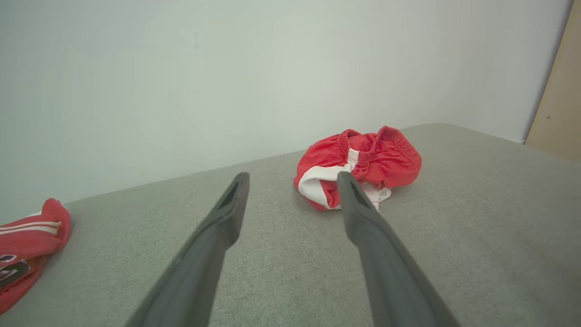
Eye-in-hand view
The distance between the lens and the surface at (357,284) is 0.214 m.
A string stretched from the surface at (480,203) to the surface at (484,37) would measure 0.796 m.
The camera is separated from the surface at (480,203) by 0.300 m.
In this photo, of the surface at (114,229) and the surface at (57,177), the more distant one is the surface at (57,177).
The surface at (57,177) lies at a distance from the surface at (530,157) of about 1.048 m.
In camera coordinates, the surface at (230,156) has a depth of 0.638 m.
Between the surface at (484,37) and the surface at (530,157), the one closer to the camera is the surface at (530,157).
